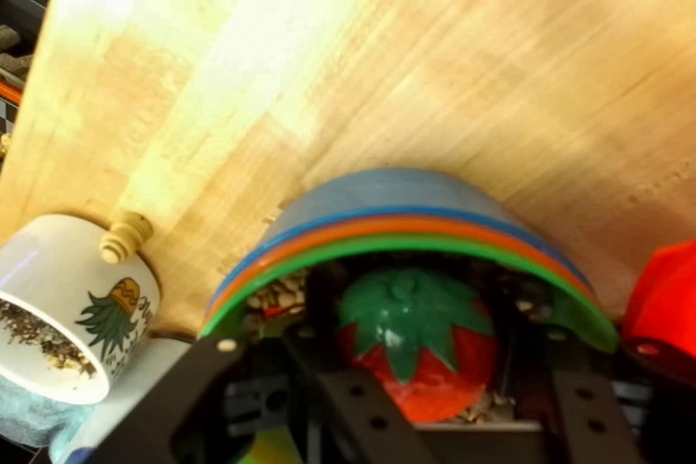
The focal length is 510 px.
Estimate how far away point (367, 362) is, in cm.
13.6
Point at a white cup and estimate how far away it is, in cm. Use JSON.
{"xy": [54, 256], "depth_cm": 22.1}
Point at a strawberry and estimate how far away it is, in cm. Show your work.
Location: (420, 374)
Opposite edges: (363, 275), (481, 397)
Size in the image = sqrt((481 - 363)^2 + (397 - 275)^2) = 170 px
Physical size ≈ 4.7 cm
Distance from the camera = focal length * physical size / size in the image = 510 * 4.7 / 170 = 14.1 cm
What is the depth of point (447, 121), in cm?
15.8
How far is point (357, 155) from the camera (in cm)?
17.5
